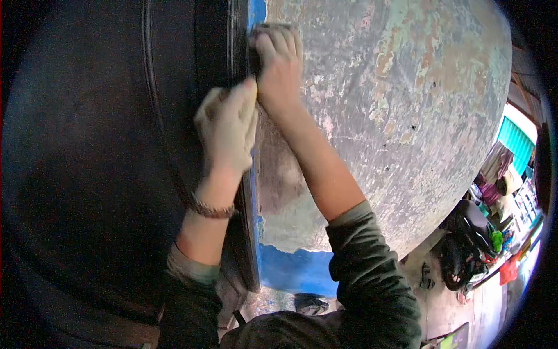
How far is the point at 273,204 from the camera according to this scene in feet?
1.612

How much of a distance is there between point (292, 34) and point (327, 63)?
76 mm

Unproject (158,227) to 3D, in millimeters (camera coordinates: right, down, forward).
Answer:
(-162, 82, 201)

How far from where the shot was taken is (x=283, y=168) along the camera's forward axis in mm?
409

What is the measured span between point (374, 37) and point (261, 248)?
75.8cm

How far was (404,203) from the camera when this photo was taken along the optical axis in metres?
0.366

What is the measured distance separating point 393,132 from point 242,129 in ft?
0.894

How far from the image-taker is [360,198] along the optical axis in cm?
25.2

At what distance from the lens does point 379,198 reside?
382 mm

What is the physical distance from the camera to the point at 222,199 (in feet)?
0.658

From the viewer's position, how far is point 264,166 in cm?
41.6

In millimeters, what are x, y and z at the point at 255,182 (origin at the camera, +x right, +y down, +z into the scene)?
(-48, 34, 452)

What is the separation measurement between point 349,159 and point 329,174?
0.125 meters

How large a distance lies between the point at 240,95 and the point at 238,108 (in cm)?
1.7

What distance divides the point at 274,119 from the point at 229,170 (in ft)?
0.305

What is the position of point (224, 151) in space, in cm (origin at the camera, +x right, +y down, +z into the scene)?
(-5.2, -1.7, 18.1)

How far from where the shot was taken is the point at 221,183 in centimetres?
19.2

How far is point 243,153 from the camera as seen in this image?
207 mm
